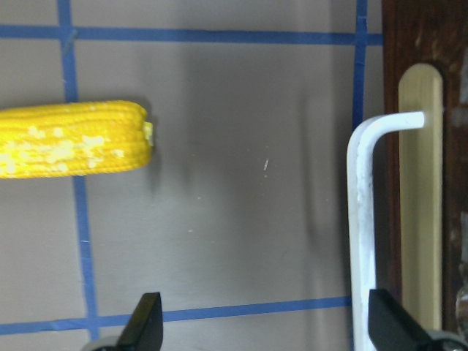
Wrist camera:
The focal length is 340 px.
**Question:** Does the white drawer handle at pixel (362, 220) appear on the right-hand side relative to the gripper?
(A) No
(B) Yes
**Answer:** (B) Yes

